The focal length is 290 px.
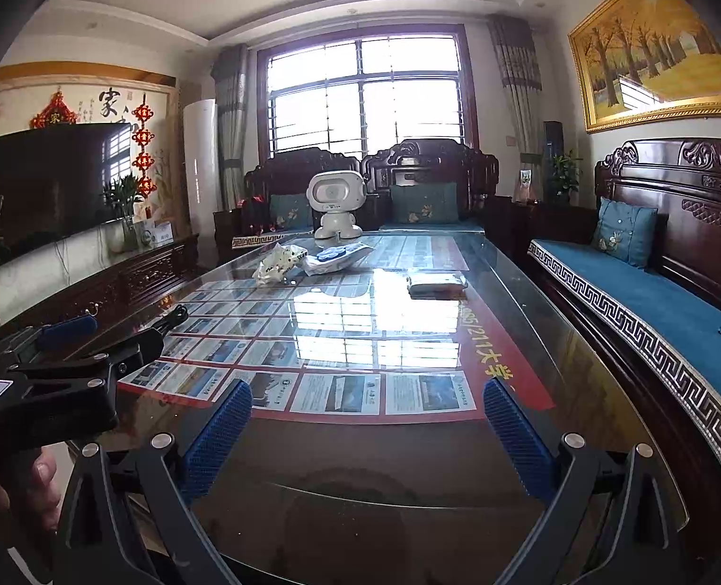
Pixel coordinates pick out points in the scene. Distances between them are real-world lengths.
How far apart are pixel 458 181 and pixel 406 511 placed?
7.561 feet

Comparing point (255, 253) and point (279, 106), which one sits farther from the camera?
point (279, 106)

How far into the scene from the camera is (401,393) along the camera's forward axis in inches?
12.27

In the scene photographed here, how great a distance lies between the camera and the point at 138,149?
173.0cm

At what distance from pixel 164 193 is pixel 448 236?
8.238ft

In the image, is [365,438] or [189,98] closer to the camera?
[365,438]

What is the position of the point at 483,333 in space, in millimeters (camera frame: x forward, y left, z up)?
(420, -190, -63)

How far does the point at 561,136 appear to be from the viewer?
1.56 metres

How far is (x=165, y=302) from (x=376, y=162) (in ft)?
6.70

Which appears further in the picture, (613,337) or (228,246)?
(228,246)

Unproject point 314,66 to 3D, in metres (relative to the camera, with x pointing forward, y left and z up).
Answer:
(2.144, 0.448, 2.178)

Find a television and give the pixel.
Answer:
[50, 180]

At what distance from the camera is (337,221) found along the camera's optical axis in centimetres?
124.0

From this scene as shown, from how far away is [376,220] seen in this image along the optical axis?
75.99 inches

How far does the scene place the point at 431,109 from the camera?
2.12m

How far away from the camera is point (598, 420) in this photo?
21.0 cm

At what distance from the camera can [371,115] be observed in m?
2.25

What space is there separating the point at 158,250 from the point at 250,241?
2.281 feet
